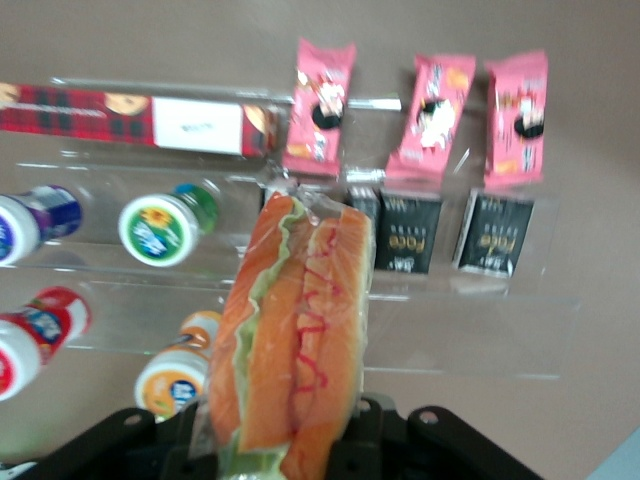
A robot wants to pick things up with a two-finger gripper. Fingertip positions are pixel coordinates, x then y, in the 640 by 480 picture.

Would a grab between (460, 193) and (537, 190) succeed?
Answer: No

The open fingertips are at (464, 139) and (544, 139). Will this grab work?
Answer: Yes

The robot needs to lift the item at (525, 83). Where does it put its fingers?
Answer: [[463, 115], [547, 113]]

